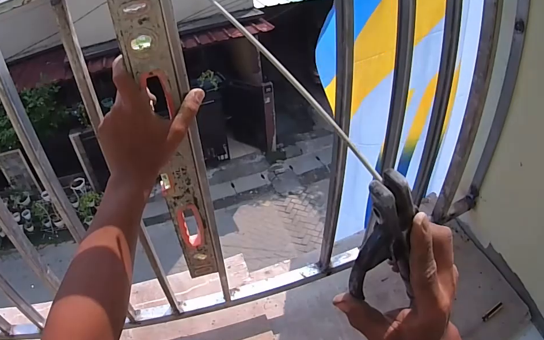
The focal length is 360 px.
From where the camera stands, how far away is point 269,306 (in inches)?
36.01

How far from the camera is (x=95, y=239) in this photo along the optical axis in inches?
13.60

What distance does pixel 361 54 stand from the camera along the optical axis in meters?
1.206

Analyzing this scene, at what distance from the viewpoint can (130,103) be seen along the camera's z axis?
15.35 inches

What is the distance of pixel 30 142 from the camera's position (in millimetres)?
395

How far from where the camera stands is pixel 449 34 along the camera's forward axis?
0.560 m

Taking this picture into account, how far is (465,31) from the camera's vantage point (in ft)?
2.928

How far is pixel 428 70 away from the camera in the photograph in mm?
984

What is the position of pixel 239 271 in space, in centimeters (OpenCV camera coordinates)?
(-8.4, 28.8, 97.6)

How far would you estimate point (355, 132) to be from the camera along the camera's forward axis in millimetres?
1335
